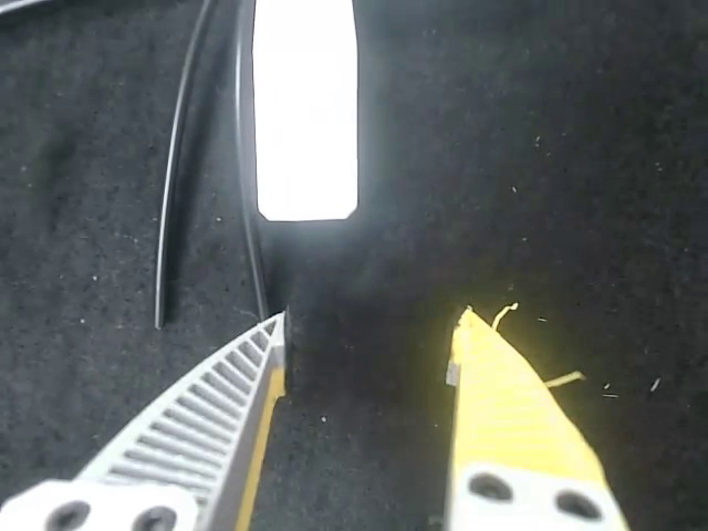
Q1. What's the 3D distance the white block seen at (x=303, y=110) to the point at (x=566, y=112)?
a: 16mm
b: 73mm
c: 26mm
d: 44mm
A1. b

Q2. I'd like to know the distance between the point at (x=388, y=43) and the point at (x=21, y=299).
a: 180mm
b: 405mm
c: 120mm
d: 270mm
A2. c

Q3. Need depth of the white block seen at (x=303, y=110) from the camera.
a: 227mm
b: 47mm
c: 103mm
A3. c

Q4. For this image, determine the depth of the point at (x=566, y=112).
a: 603mm
b: 363mm
c: 132mm
d: 219mm
A4. c

Q5. What is the distance between the point at (x=347, y=148) and the point at (x=81, y=341), measured point to point?
a: 163mm
b: 93mm
A5. b

Q6. The point at (x=347, y=148) or the point at (x=669, y=200), farther from camera?
a: the point at (x=669, y=200)
b: the point at (x=347, y=148)
A6. a

